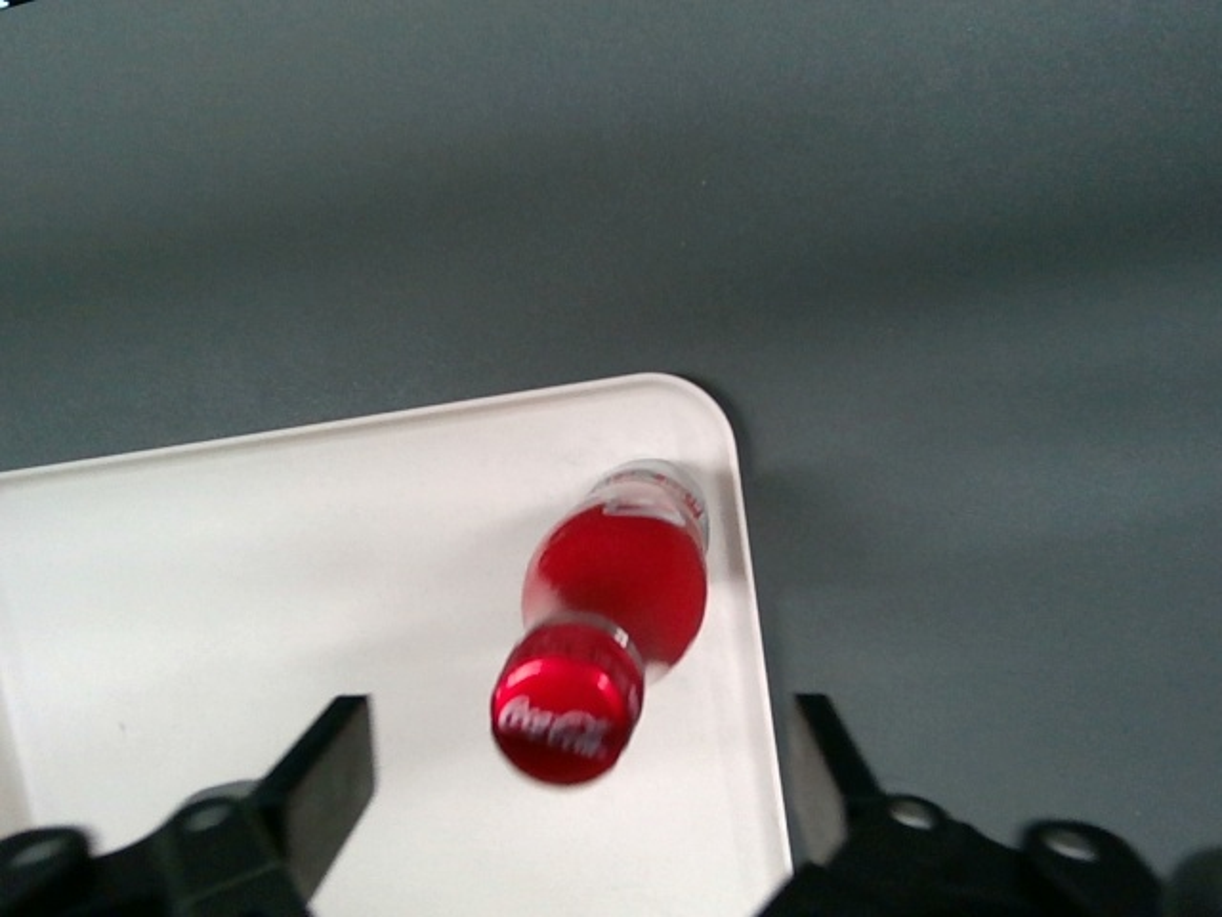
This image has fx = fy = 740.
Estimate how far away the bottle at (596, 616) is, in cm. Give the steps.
Actual span ≈ 4.5 cm
Edges: (528, 573), (671, 664)
Apparent span = sqrt((671 - 528)^2 + (664 - 573)^2) = 169 px
Depth = focal length * actual span / apparent span = 740 * 4.5 / 169 = 19.7 cm
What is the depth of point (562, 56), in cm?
29.3
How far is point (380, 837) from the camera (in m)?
0.337
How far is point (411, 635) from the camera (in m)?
0.324
